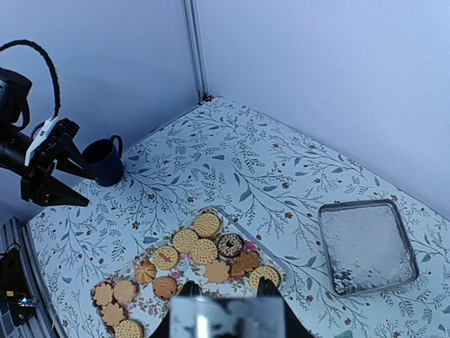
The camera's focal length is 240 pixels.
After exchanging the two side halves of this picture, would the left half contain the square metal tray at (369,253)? Yes
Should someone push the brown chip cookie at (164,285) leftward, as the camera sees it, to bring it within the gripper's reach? No
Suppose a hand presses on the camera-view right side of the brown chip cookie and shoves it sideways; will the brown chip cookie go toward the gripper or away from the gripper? Away from the gripper
